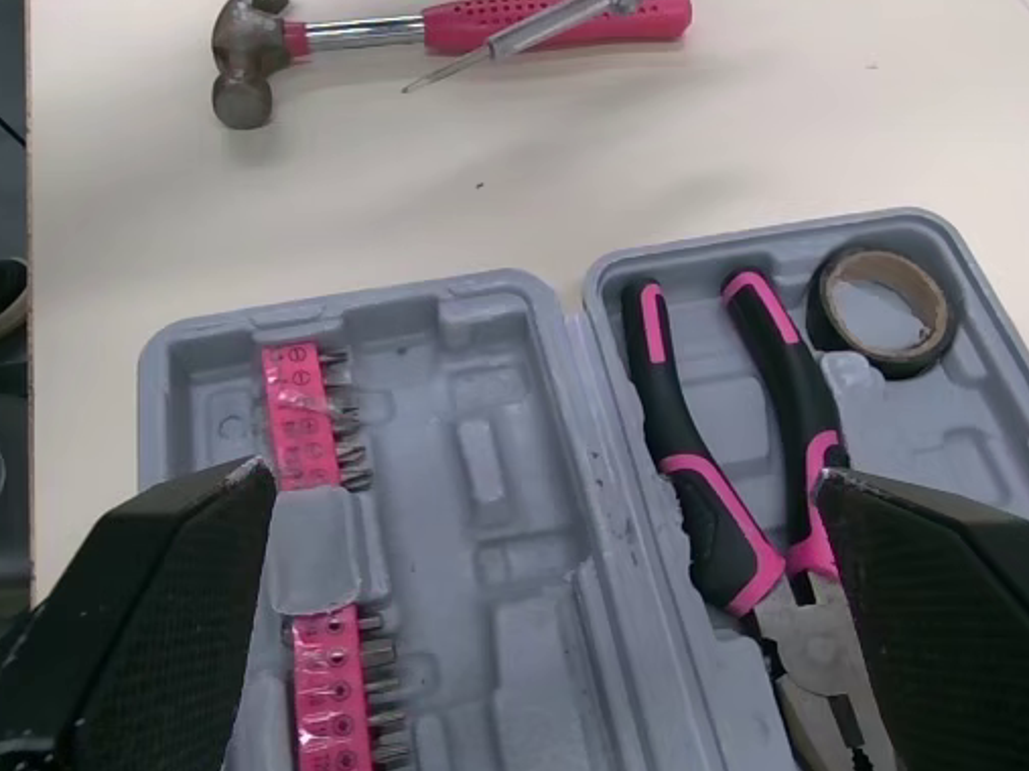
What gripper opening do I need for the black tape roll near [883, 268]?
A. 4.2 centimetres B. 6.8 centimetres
A

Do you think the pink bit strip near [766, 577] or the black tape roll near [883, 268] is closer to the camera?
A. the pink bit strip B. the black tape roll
A

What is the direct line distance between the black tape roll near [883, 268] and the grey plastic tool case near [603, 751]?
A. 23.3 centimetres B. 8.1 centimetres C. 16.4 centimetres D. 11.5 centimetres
C

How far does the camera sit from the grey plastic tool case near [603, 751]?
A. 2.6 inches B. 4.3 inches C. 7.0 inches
C

